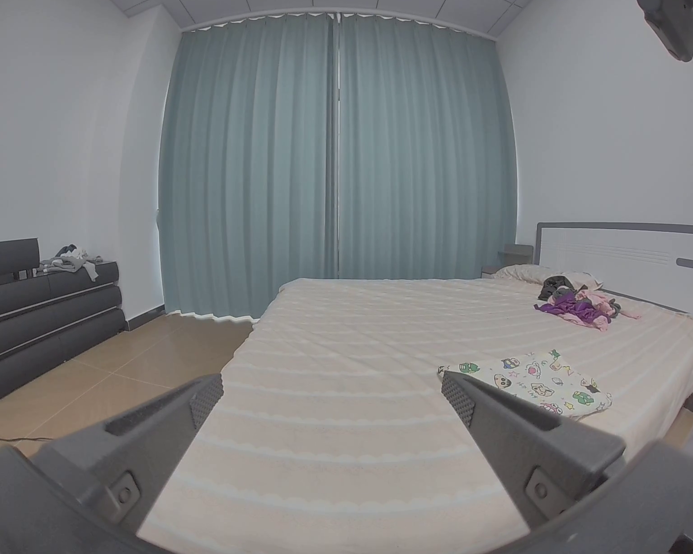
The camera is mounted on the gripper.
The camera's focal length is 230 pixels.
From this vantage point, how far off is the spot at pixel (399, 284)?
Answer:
About 1.44 meters
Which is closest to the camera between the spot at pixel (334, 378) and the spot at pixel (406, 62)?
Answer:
The spot at pixel (334, 378)
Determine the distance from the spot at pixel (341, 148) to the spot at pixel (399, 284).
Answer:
About 1.13 meters
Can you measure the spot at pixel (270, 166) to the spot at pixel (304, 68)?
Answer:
About 0.94 meters
